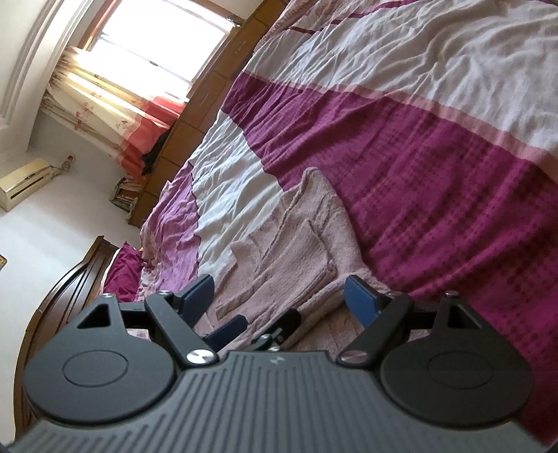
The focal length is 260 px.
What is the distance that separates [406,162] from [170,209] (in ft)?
3.453

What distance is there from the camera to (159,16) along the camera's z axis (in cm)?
194.8

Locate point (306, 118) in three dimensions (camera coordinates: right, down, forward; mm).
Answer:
(48, -173, 430)

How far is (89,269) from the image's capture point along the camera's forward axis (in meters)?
1.553

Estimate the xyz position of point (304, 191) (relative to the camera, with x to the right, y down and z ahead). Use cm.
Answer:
(3.0, -3.0, 30.5)

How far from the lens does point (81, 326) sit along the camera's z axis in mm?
61

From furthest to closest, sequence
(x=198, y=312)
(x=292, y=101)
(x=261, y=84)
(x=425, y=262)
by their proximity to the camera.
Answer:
(x=261, y=84) → (x=292, y=101) → (x=425, y=262) → (x=198, y=312)

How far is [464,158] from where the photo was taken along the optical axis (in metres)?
0.153

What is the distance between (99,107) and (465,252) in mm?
2923

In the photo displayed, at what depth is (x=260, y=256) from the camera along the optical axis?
349 mm

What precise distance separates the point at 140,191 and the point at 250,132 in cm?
215.2

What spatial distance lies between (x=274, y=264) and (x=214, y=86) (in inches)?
86.85

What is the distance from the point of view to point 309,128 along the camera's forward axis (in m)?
0.419

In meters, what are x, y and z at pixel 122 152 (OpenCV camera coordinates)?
(-1.596, -0.667, 2.270)

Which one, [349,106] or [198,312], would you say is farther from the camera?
[349,106]

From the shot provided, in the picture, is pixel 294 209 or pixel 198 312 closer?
pixel 198 312

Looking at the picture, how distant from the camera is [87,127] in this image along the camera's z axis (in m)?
2.073

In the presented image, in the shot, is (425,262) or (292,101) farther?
(292,101)

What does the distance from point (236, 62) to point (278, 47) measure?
1515 mm

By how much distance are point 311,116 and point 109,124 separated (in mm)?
2546

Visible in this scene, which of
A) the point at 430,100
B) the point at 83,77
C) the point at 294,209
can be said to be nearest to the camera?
the point at 430,100

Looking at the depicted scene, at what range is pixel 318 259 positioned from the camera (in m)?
0.235

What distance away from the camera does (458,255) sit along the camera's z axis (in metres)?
0.135
